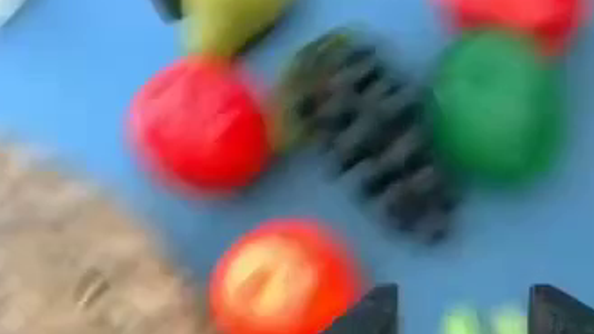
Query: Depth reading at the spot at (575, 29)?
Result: approximately 33.0 centimetres
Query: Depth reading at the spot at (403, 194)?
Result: approximately 30.5 centimetres
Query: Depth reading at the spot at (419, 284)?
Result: approximately 30.9 centimetres
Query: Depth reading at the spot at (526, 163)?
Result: approximately 27.1 centimetres
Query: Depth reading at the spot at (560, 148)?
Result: approximately 30.2 centimetres
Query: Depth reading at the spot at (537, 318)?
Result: approximately 9.0 centimetres
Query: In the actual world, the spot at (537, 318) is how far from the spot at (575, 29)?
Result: approximately 29.1 centimetres
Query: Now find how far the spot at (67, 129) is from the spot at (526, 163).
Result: approximately 37.1 centimetres
